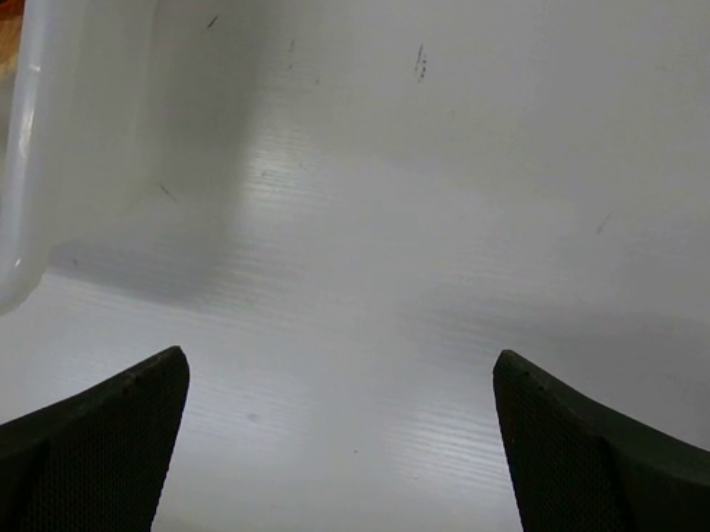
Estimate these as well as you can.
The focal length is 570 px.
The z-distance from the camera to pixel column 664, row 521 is 0.06 m.
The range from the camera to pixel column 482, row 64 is 0.31 m.
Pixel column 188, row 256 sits 0.33 m from the camera.
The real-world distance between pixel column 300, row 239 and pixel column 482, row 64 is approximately 0.14 m.
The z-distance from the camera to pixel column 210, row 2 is 0.32 m.
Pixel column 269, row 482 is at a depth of 0.35 m.
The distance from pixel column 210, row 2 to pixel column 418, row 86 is 0.12 m.
